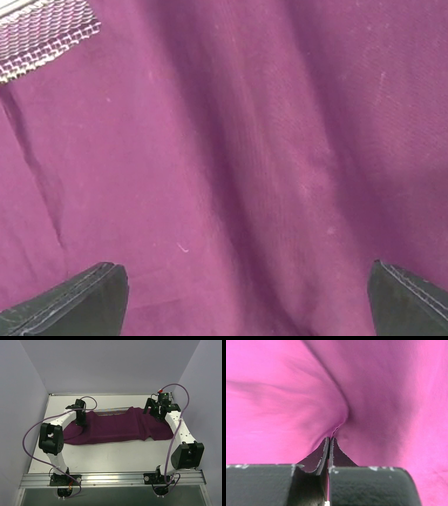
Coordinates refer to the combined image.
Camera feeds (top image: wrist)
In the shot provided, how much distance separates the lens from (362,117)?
0.299m

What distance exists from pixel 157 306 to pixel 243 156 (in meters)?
0.116

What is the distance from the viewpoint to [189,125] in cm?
27.7

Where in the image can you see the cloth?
(285, 105)

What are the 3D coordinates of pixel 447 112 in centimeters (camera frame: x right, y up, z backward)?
(14.0, 3.5, -28.5)

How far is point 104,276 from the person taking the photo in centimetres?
12.8

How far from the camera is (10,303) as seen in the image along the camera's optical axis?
38.0 centimetres

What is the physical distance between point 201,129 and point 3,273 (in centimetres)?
23.0

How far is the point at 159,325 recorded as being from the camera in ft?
0.997

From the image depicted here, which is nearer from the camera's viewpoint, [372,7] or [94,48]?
[372,7]

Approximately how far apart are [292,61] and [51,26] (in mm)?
183

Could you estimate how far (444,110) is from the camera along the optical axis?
285mm

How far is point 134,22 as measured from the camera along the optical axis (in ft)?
0.896

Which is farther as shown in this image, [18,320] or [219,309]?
[219,309]

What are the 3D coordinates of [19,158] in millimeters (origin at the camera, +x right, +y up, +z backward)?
(-172, 8, -398)

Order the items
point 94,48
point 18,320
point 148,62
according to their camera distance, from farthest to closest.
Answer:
point 94,48 > point 148,62 > point 18,320

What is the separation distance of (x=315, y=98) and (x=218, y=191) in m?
0.080

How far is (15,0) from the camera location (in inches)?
11.79
